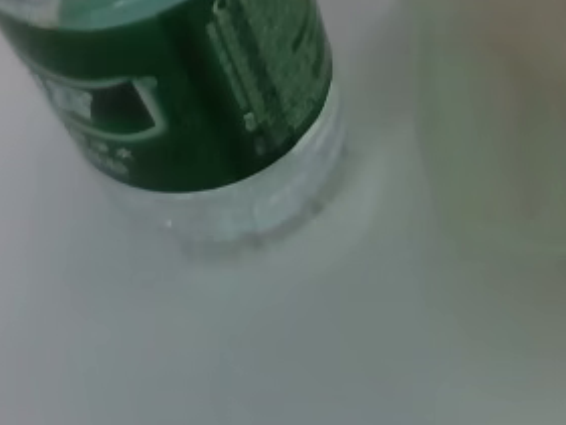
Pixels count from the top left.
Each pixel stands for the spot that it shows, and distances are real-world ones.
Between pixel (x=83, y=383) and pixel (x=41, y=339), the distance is 1.6 cm.
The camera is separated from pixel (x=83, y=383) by 27.3 cm.
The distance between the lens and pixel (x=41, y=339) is 28.1 cm.
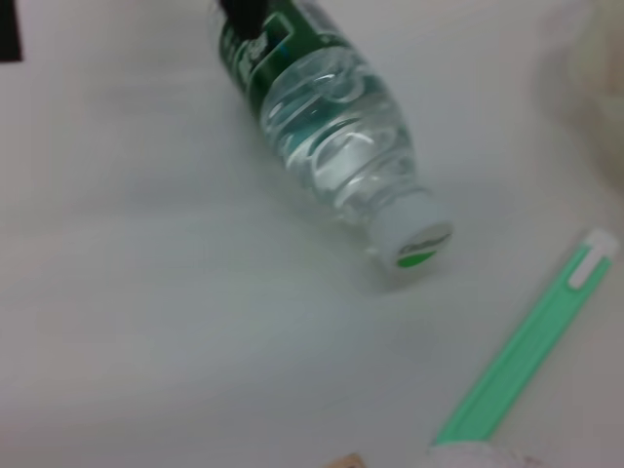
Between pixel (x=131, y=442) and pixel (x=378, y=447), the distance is 9.3 cm.
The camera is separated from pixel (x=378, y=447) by 22.3 cm.
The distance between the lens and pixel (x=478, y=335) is 24.9 cm.
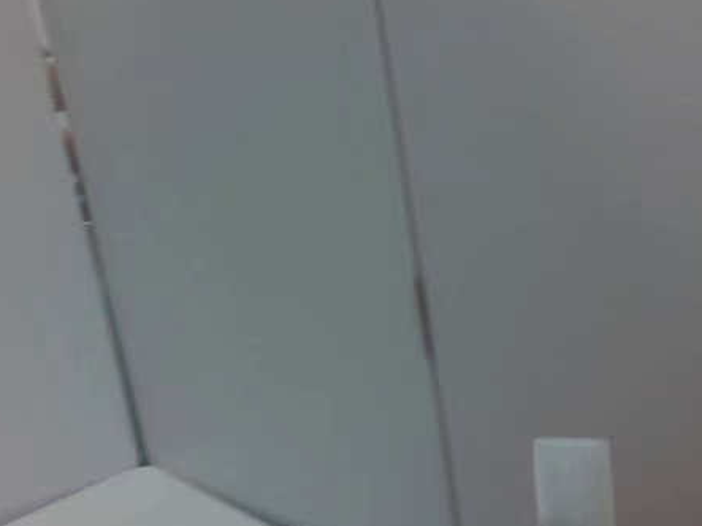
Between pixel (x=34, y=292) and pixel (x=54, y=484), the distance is 16.8 cm.
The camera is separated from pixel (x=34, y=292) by 79.8 cm.
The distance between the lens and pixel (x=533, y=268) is 45.7 cm.
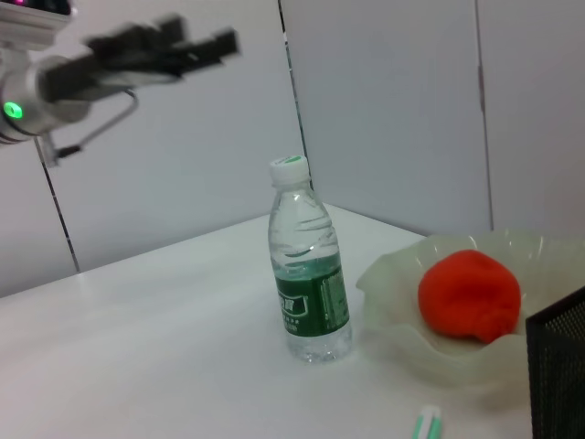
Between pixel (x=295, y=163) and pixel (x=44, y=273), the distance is 53.8 cm.
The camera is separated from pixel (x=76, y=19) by 75.5 cm.
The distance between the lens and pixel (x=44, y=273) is 81.5 cm.
